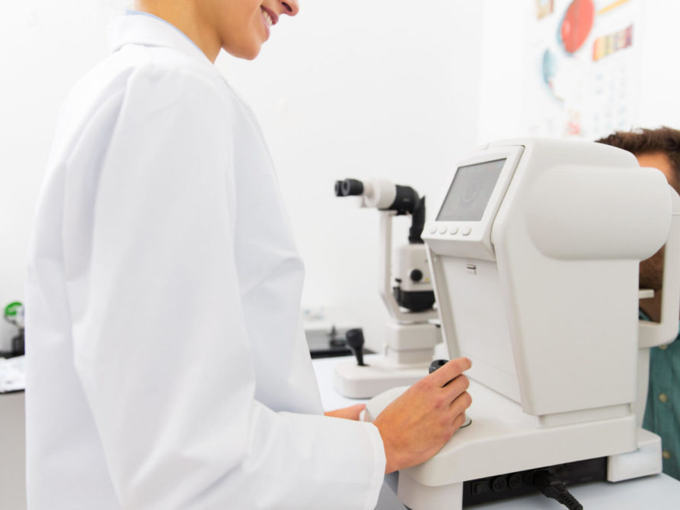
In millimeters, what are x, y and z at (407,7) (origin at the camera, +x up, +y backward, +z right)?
(1201, -2400, 331)

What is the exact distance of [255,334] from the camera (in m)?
0.55

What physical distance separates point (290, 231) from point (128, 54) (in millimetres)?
246

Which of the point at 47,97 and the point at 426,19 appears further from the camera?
the point at 426,19

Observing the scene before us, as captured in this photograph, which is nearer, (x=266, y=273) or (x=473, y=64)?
(x=266, y=273)

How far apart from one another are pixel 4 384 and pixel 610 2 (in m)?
2.32

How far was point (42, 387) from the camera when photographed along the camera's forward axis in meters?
0.52

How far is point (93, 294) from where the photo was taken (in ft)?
1.48

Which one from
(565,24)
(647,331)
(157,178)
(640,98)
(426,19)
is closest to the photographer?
(157,178)

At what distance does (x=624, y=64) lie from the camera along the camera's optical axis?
1631 millimetres

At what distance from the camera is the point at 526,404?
0.67 metres

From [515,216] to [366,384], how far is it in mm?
725

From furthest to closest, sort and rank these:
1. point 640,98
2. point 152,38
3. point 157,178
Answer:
point 640,98
point 152,38
point 157,178

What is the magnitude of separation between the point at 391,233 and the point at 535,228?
0.75 metres

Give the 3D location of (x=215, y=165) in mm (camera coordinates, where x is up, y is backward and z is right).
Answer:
(85, -474, -118)

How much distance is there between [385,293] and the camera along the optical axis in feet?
4.39

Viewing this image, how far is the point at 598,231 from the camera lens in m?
0.65

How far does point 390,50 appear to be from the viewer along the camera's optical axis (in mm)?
2389

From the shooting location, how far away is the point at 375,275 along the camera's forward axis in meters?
2.41

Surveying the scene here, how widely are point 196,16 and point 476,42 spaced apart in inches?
89.4

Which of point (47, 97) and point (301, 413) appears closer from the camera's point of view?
point (301, 413)

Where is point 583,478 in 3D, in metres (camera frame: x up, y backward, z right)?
(-0.33, -0.73, 0.37)

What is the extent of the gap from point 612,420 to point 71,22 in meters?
2.28
